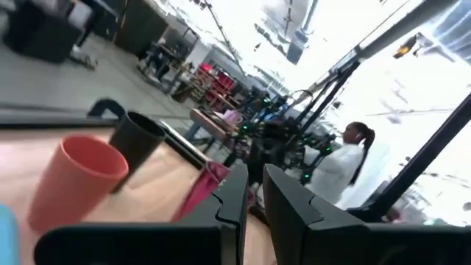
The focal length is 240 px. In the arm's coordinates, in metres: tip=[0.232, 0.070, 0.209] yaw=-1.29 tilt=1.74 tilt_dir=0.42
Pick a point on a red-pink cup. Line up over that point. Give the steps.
Red-pink cup: pixel (200, 189)
Spot straight below the gripper: below the picture
Offset right in the picture ≈ 0.003 m
Offset up in the picture ≈ 0.200 m
Picture right, in the arm's axes = (cos(yaw), sin(yaw)) = (cos(-1.29), sin(-1.29)) = (0.277, -0.961)
Picture up, in the arm's axes = (-sin(yaw), cos(yaw)) = (0.961, 0.277)
Move = offset right × picture right + offset up × picture up = 0.003 × (0.277, -0.961) + 0.200 × (0.961, 0.277) = (0.193, 0.053) m
Target = tip + move = (0.232, 0.070) + (0.193, 0.053) = (0.425, 0.123) m
Length of the move = √(0.193² + 0.053²) = 0.200 m
Lined up to begin with (within 0.02 m)? 0.200 ≥ 0.02, so no
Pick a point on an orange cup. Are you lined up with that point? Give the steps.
Orange cup: pixel (73, 182)
Spot straight below the gripper: below the picture
Offset right in the picture ≈ -0.112 m
Offset up in the picture ≈ 0.129 m
Picture right, in the arm's axes = (cos(yaw), sin(yaw)) = (cos(-1.29), sin(-1.29)) = (0.277, -0.961)
Picture up, in the arm's axes = (-sin(yaw), cos(yaw)) = (0.961, 0.277)
Move = offset right × picture right + offset up × picture up = -0.112 × (0.277, -0.961) + 0.129 × (0.961, 0.277) = (0.093, 0.143) m
Target = tip + move = (0.232, 0.070) + (0.093, 0.143) = (0.325, 0.213) m
Length of the move = √(0.093² + 0.143²) = 0.171 m
Lined up (within 0.02 m)? 0.171 ≥ 0.02, so no
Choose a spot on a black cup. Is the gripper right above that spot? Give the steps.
Black cup: pixel (136, 140)
Spot straight below the gripper: below the picture
Offset right in the picture ≈ -0.117 m
Offset up in the picture ≈ 0.258 m
Picture right, in the arm's axes = (cos(yaw), sin(yaw)) = (cos(-1.29), sin(-1.29)) = (0.277, -0.961)
Picture up, in the arm's axes = (-sin(yaw), cos(yaw)) = (0.961, 0.277)
Move = offset right × picture right + offset up × picture up = -0.117 × (0.277, -0.961) + 0.258 × (0.961, 0.277) = (0.216, 0.184) m
Target = tip + move = (0.232, 0.070) + (0.216, 0.184) = (0.448, 0.254) m
Length of the move = √(0.216² + 0.184²) = 0.284 m
Lined up (within 0.02 m)? 0.284 ≥ 0.02, so no
